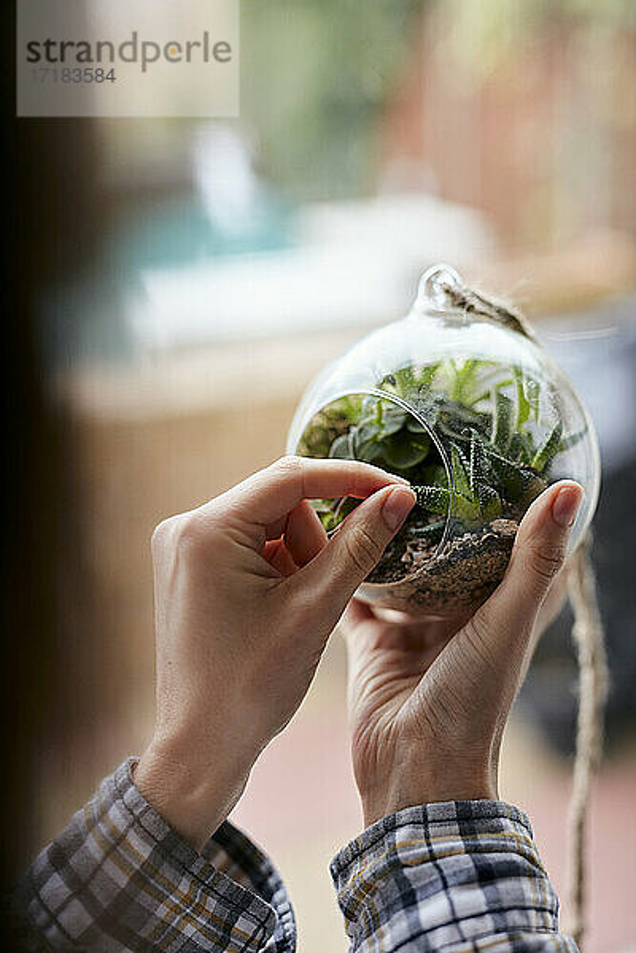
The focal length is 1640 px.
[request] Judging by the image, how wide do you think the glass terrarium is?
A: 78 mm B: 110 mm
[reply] B
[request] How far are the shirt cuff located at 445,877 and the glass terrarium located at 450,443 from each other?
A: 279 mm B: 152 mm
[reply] B
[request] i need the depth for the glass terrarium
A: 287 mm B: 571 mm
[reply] B
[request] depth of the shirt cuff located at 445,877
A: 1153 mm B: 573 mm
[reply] B
